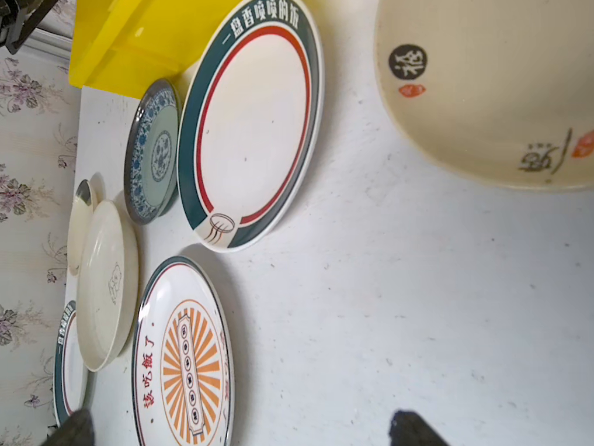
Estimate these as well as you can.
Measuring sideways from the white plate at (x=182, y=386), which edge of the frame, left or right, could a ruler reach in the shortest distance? left
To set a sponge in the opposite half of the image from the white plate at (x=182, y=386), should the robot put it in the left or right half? right
